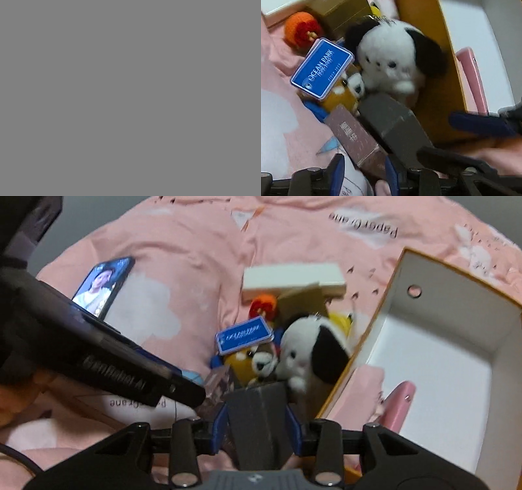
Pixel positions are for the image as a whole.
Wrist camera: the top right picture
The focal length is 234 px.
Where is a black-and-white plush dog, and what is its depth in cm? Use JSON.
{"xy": [393, 58], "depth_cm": 22.2}
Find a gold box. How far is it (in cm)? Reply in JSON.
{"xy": [341, 9], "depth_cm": 25.0}
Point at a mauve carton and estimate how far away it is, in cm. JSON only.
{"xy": [354, 139], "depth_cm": 18.7}
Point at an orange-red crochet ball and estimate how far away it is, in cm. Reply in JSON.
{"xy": [300, 31], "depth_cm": 24.1}
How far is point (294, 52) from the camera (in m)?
0.26
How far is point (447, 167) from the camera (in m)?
0.14
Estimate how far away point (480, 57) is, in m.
0.38
